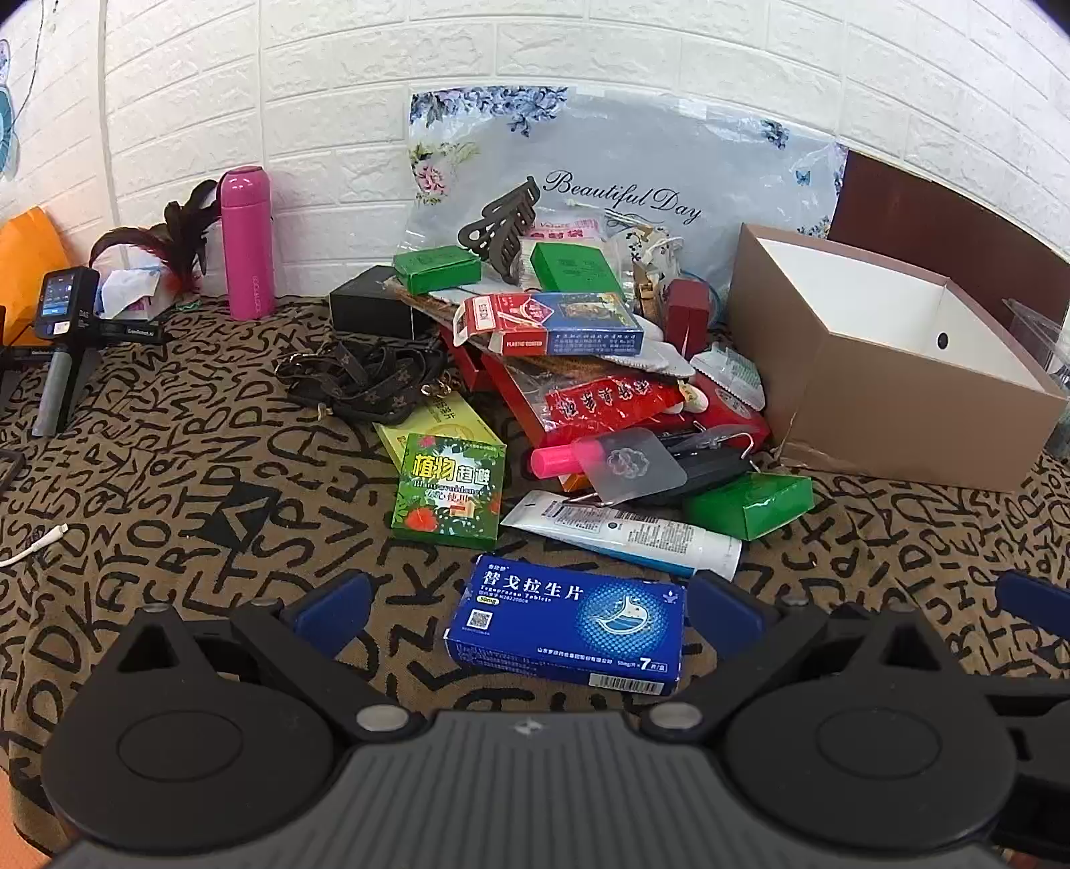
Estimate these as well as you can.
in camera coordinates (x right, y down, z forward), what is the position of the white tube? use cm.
(5.5, 4.2, 26.3)
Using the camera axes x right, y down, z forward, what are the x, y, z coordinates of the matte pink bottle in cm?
(-32.8, -24.5, 47.9)
